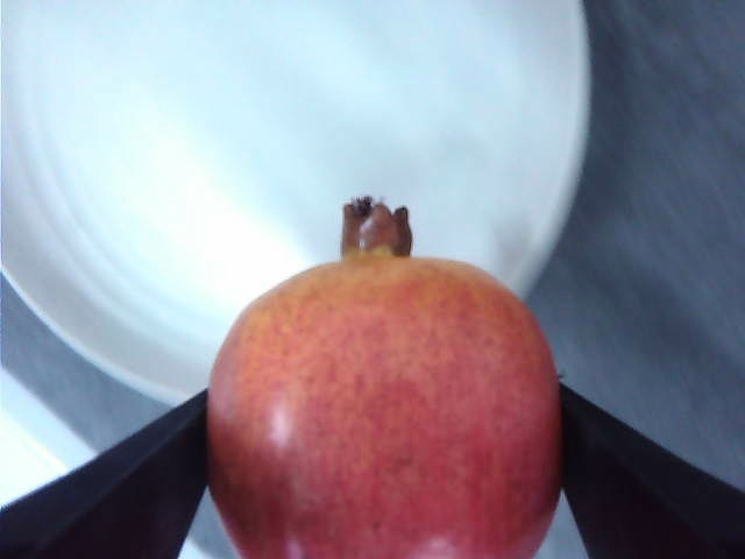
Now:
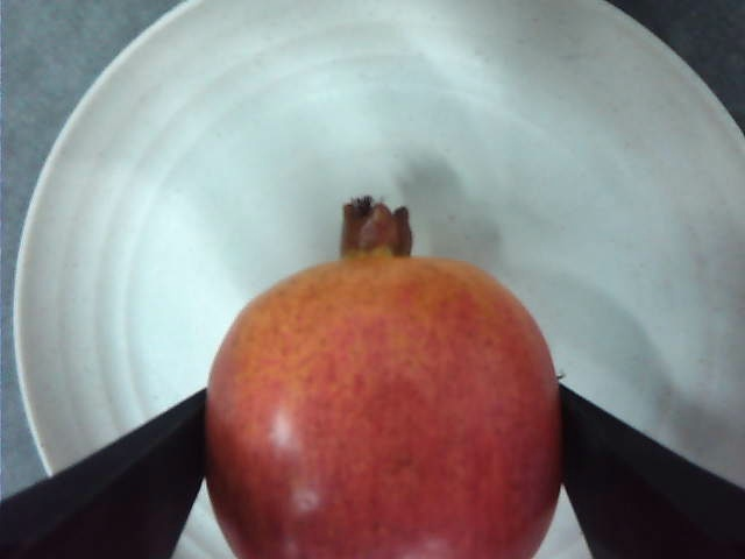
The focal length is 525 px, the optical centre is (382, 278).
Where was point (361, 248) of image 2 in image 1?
moved
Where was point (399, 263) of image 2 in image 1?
moved
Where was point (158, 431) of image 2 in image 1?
on the gripper
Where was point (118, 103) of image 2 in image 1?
out of view
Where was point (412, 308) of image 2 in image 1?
moved
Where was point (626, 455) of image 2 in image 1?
on the gripper
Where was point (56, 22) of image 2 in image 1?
out of view
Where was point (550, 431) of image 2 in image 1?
on the gripper
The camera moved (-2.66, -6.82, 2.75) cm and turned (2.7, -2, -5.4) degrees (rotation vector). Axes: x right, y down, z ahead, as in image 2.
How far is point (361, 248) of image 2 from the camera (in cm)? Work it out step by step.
In image 1: it moved, so can't triangulate
Depth ≈ 11.1 cm
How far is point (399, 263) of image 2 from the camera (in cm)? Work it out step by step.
In image 1: it moved, so can't triangulate
Depth ≈ 10.4 cm
